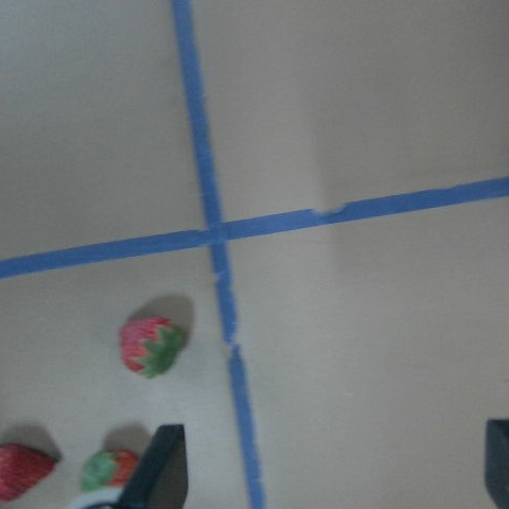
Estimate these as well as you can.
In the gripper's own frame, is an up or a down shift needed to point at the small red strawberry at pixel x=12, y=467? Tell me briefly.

Shift down.

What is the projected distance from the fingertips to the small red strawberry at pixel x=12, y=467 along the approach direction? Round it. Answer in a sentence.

In the pointing direction, the distance still to close between the jaws and the small red strawberry at pixel x=12, y=467 is 4 in.

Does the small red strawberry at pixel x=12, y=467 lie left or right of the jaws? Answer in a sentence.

The small red strawberry at pixel x=12, y=467 lies to the gripper's left.

